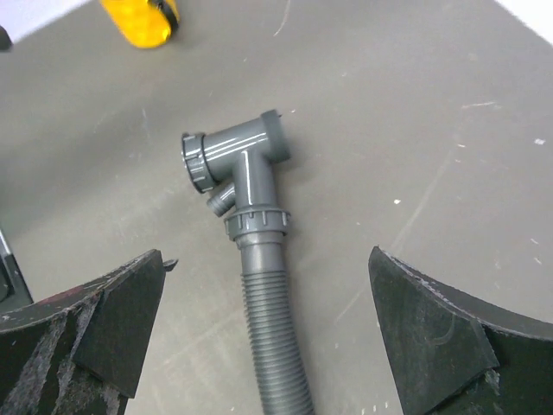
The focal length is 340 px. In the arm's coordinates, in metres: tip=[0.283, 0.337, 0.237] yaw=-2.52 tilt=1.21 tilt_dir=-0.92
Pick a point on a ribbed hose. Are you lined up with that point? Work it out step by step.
Ribbed hose: pixel (281, 376)
Going straight down, the gripper lands at: (280, 294)
Error right in the picture ≈ 0.002 m
Error up in the picture ≈ -0.071 m
Picture right, in the arm's axes = (cos(yaw), sin(yaw)) = (cos(-2.52), sin(-2.52)) = (-0.813, -0.582)
Picture up, in the arm's axes = (-sin(yaw), cos(yaw)) = (0.582, -0.813)
Move = error right × picture right + error up × picture up = 0.002 × (-0.813, -0.582) + (-0.071) × (0.582, -0.813) = (-0.043, 0.057) m
Goal = tip + move = (0.283, 0.337) + (-0.043, 0.057) = (0.240, 0.394) m
Distance to move = √((-0.043)² + 0.057²) = 0.071 m
Lined up (within 0.02 m)? 0.071 ≥ 0.02, so no
